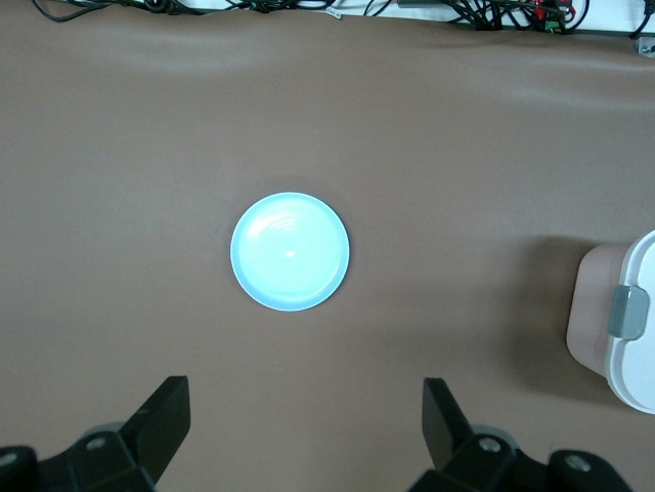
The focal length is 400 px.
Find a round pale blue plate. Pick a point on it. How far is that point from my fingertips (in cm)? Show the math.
Where the fingertips would meet: pixel (305, 400), depth ~ 16.4 cm
Round pale blue plate: pixel (290, 250), depth ~ 63.0 cm
Forward = object depth - fingertip depth = 63.0 - 16.4 = 46.6 cm
Right of the fingertips ~ -5.4 cm
Down from the fingertips ~ -6.2 cm
Distance = sqrt(forward**2 + right**2 + down**2) = sqrt(46.6**2 + (-5.4)**2 + (-6.2)**2) = 47.3 cm
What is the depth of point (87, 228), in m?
0.637
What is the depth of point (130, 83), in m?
0.635
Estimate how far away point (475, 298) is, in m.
0.638
